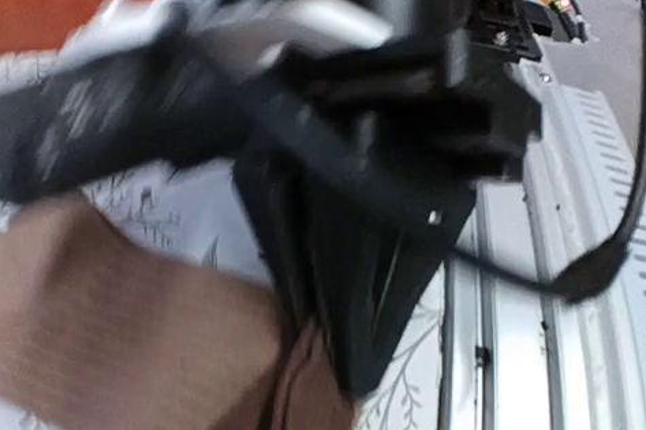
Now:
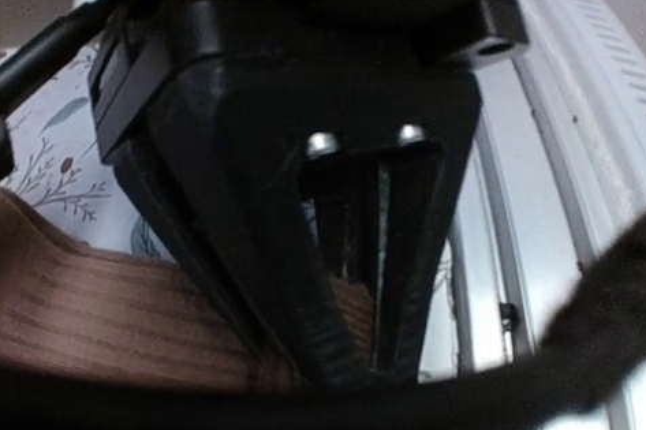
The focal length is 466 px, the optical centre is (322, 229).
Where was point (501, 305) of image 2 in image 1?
[477, 348]
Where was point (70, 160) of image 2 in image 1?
[148, 190]
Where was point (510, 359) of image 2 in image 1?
[479, 390]
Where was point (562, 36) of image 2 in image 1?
[561, 131]
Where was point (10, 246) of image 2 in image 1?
[99, 255]
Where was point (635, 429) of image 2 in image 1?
out of view
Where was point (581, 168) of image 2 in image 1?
[555, 248]
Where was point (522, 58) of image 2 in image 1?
[524, 149]
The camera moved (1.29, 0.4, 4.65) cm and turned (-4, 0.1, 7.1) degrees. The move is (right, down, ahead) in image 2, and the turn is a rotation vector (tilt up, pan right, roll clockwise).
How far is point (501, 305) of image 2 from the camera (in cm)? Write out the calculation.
Match in image 1: (477, 348)
Lens distortion: too large to triangulate
Depth: about 12.7 cm
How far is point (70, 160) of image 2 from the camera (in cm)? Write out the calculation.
Match in image 1: (148, 190)
Lens distortion: too large to triangulate
Depth: about 16.3 cm
